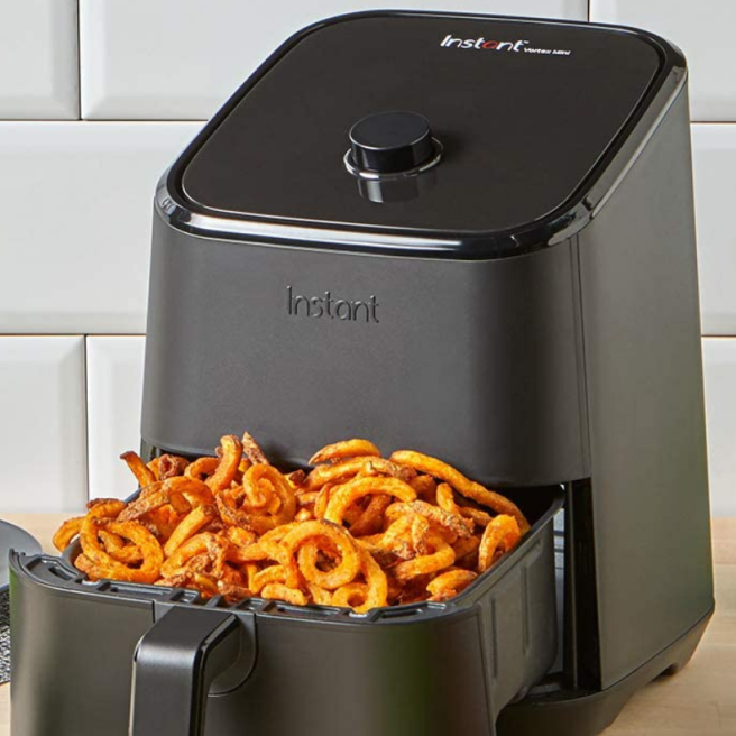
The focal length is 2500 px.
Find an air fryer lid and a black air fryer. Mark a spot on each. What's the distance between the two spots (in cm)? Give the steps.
Air fryer lid: at (442, 81), depth ≈ 102.5 cm
Black air fryer: at (435, 342), depth ≈ 94.5 cm
Offset across the image ≈ 11.0 cm
Depth offset = 102.5 - 94.5 = 8.0 cm
Total distance = √(offset across the image² + depth offset²) = √(11.0² + 8.0²) = 13.6 cm
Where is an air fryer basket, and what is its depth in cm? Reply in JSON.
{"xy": [276, 702], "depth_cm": 85.2}
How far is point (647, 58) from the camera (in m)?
1.01
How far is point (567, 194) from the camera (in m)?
0.94
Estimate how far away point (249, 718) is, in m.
0.86
